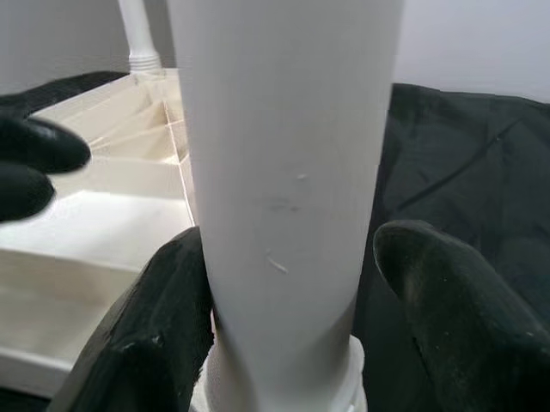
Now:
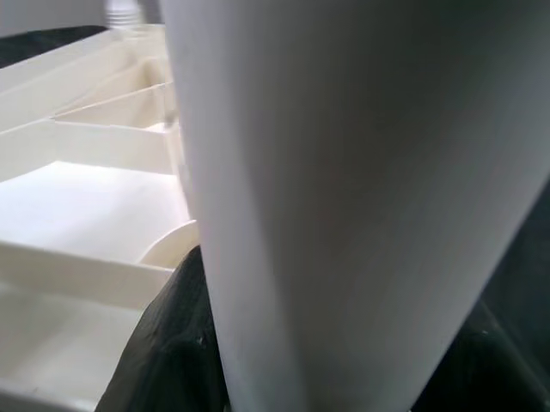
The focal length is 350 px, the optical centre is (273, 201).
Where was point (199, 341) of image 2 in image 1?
on the gripper
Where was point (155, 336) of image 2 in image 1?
on the gripper
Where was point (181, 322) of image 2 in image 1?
on the gripper
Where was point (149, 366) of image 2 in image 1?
on the gripper
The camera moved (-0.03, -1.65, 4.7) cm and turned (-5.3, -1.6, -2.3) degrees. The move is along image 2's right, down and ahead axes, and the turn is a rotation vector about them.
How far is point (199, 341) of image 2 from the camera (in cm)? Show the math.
Same point in image 1: it moves with the camera, so can't triangulate
Estimated depth ≈ 5.8 cm
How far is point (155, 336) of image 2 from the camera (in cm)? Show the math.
Same point in image 1: it moves with the camera, so can't triangulate
Estimated depth ≈ 5.8 cm
